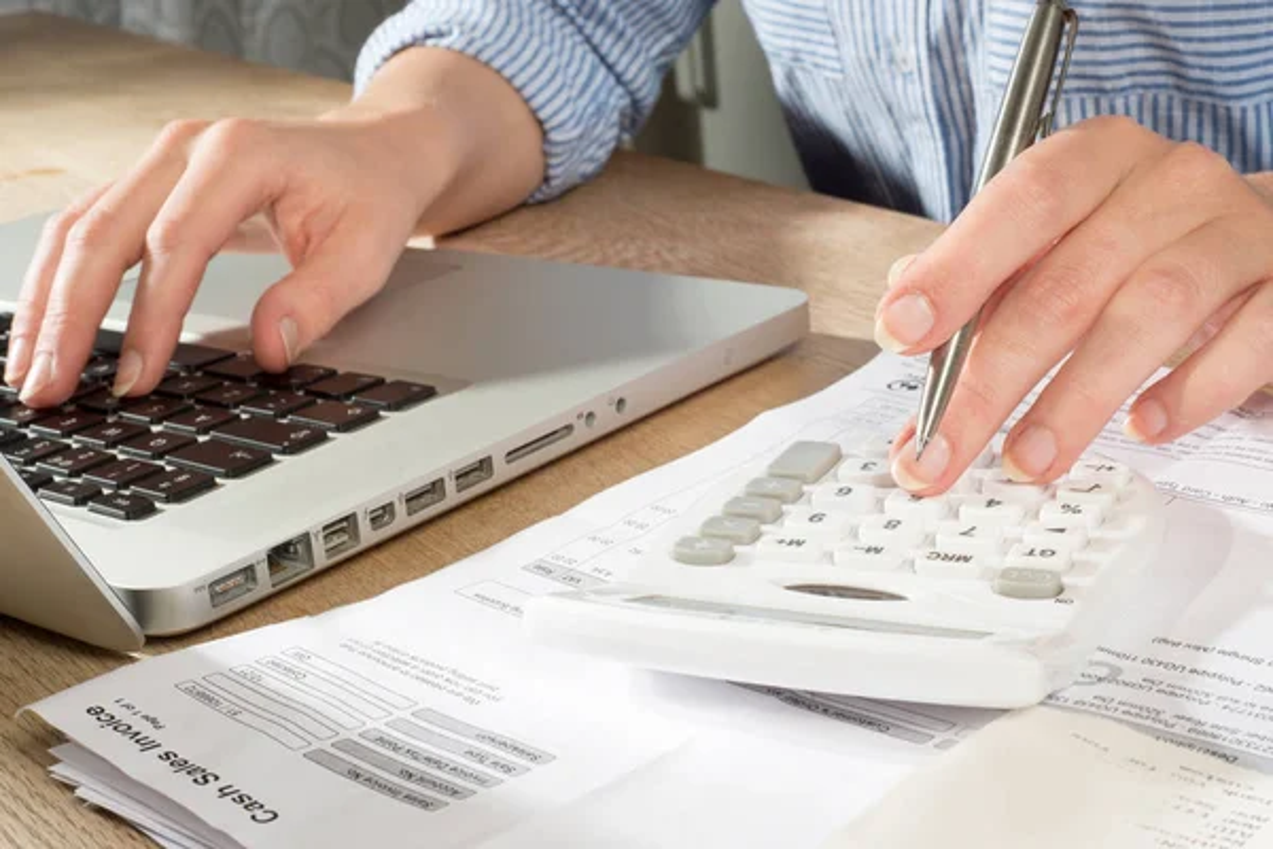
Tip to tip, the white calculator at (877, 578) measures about 13.3 centimeters.
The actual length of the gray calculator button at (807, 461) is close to 1.7 centimeters.
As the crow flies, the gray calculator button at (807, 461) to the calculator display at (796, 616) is 7.9 centimeters.
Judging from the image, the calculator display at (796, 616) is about 7.6 centimeters long.
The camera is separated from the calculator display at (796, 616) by 51.6 centimeters.
